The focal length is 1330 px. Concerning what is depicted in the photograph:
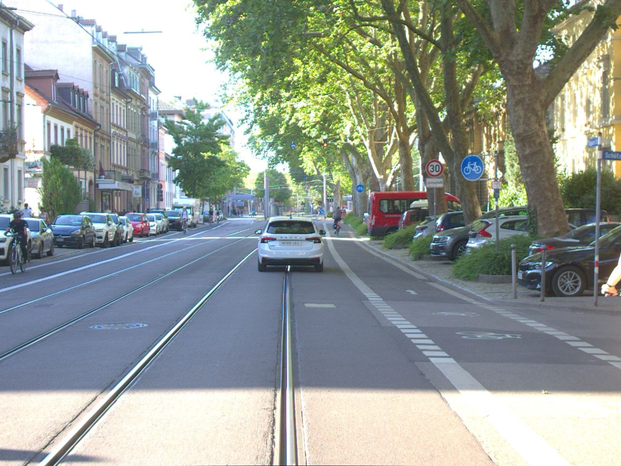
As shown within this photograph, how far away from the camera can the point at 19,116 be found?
2875 inches

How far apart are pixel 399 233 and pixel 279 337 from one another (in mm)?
47774

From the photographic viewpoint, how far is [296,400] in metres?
11.2

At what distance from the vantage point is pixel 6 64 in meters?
70.1

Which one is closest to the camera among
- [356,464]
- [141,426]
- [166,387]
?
[356,464]

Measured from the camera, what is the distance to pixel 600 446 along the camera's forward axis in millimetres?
8974

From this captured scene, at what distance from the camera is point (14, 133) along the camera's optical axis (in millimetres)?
68581

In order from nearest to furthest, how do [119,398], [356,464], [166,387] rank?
1. [356,464]
2. [119,398]
3. [166,387]

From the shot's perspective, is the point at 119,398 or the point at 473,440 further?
the point at 119,398

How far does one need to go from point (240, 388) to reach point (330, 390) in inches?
33.0

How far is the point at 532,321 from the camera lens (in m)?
19.5

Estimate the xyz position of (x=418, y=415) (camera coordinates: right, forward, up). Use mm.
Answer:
(821, 10083, -1372)

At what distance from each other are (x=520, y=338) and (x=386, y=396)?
569 centimetres

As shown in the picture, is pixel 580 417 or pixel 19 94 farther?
pixel 19 94

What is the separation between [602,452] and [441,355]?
5.82 metres

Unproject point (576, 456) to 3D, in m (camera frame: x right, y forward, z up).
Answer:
(1.69, 8.47, -1.41)

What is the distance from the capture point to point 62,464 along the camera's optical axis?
8.15 metres

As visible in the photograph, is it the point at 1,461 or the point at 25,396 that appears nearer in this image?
the point at 1,461

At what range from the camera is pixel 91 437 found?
9.35 meters

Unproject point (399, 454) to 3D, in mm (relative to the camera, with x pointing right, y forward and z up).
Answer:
(569, 8493, -1401)

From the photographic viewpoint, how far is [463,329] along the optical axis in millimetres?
17779

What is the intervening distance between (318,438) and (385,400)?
1.93 m

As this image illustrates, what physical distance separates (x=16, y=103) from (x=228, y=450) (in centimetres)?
6664
